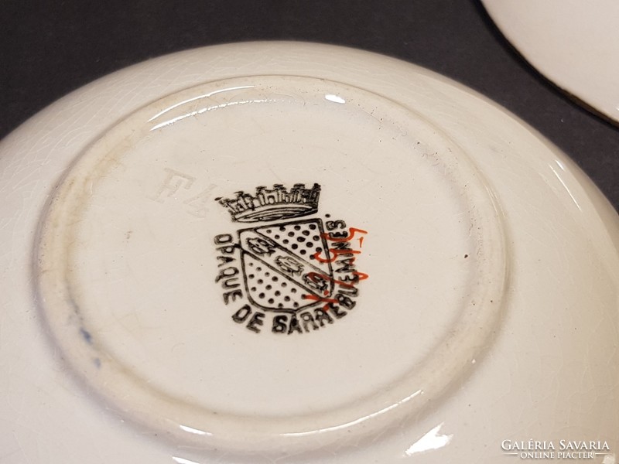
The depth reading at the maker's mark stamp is 0.219 meters.
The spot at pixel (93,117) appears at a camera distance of 0.239 meters.
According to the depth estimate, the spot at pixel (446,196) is 0.226 meters from the camera.
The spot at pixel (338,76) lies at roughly 0.247 meters from the camera.
